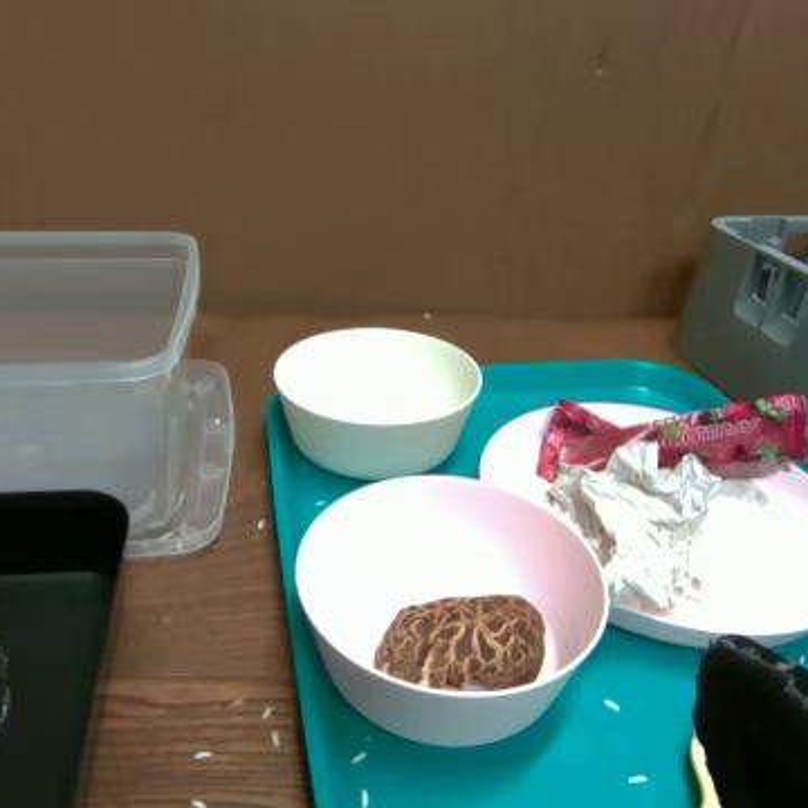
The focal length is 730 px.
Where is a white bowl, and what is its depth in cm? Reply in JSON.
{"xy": [423, 539], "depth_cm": 31.9}
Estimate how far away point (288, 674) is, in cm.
29.5
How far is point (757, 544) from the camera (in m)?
0.368
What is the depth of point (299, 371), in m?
0.430
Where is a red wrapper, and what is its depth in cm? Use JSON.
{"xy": [746, 436], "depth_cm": 35.2}
